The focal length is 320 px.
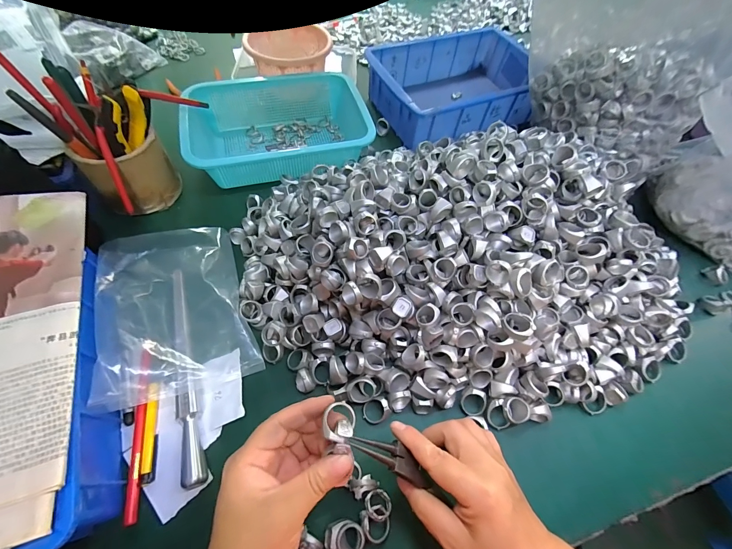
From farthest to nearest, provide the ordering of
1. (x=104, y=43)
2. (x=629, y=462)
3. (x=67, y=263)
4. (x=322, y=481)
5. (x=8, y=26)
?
(x=104, y=43) → (x=8, y=26) → (x=629, y=462) → (x=67, y=263) → (x=322, y=481)

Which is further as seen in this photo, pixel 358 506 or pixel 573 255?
pixel 573 255

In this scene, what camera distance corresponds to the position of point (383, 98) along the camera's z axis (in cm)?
57.3

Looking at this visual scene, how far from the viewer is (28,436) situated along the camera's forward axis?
0.222 meters

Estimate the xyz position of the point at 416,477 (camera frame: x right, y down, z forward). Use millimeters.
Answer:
(40, 159, 251)

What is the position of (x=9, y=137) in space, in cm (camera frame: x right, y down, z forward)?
(-37.8, -14.6, 33.9)

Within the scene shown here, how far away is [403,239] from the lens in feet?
1.177

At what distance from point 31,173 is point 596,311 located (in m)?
0.625

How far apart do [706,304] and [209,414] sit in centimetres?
60.8

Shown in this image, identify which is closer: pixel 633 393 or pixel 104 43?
pixel 633 393

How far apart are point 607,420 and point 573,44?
81.2cm

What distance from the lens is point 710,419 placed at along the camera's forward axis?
13.46 inches

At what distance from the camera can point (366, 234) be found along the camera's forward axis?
35.3 centimetres

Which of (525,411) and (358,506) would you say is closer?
(358,506)

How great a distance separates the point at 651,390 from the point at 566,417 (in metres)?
0.108

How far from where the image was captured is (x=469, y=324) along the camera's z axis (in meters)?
0.333

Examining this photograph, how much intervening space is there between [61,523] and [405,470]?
23.4cm

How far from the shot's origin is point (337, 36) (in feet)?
2.341

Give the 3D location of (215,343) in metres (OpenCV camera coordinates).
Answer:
(-0.158, 0.072, 0.335)

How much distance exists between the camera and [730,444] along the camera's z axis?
1.077ft

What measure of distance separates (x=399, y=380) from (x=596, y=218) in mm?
294

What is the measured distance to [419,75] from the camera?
641 millimetres

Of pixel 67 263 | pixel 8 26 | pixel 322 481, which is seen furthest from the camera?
pixel 8 26
